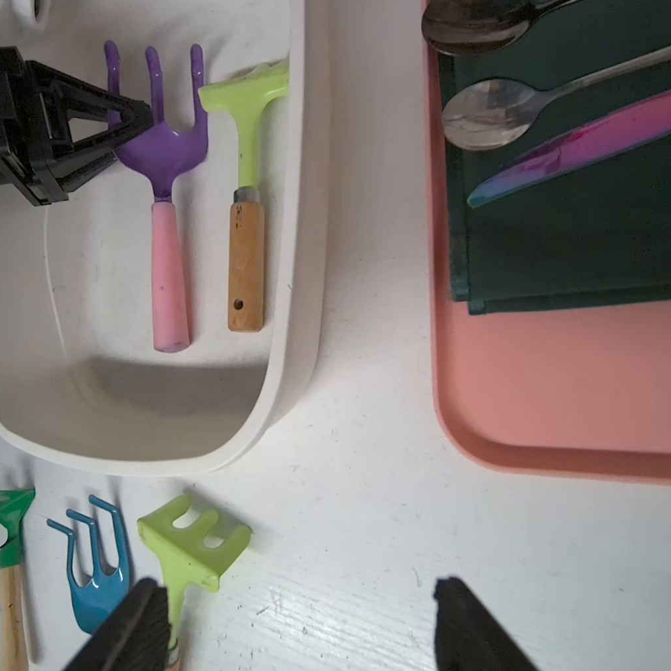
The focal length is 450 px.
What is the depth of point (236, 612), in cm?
30.0
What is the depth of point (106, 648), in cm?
7.3
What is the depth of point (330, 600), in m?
0.266
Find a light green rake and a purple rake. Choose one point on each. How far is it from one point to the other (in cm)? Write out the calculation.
Light green rake: pixel (246, 161), depth ≈ 30.1 cm
Purple rake: pixel (169, 263), depth ≈ 32.9 cm
Offset in the image plane ≈ 8.5 cm
Depth offset = 32.9 − 30.1 = 2.8 cm
Straight-line distance = √(offset in the image plane² + depth offset²) = √(8.5² + 2.8²) = 8.9 cm
